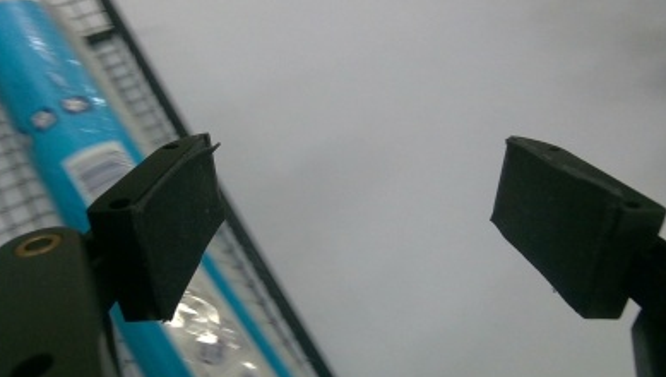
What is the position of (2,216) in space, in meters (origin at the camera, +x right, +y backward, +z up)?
(-0.193, -0.218, -0.017)

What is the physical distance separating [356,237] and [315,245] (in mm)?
27

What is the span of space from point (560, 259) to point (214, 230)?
8.7 centimetres

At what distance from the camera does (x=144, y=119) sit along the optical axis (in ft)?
0.845

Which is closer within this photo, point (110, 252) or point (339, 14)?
point (110, 252)

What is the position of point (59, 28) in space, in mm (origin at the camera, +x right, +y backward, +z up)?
(-152, -208, 89)

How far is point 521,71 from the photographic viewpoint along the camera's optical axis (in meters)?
0.325

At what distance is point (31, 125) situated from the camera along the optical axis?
0.593 ft

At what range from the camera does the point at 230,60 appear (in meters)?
0.289

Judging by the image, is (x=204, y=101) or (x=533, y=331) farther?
(x=204, y=101)

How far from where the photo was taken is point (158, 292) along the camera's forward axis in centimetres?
7.6

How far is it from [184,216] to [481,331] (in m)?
0.205

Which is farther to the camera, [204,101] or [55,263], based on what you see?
[204,101]

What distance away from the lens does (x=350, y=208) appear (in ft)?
0.816

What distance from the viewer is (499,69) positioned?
322mm

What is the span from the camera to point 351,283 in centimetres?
22.8

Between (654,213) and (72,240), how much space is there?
0.110 metres
